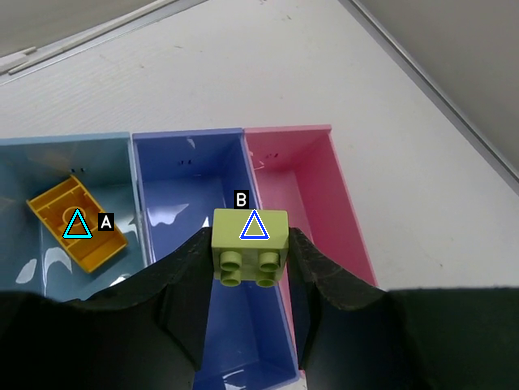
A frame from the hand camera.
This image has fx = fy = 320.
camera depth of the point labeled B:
134mm.
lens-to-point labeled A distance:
207mm.
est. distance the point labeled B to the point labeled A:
139mm.
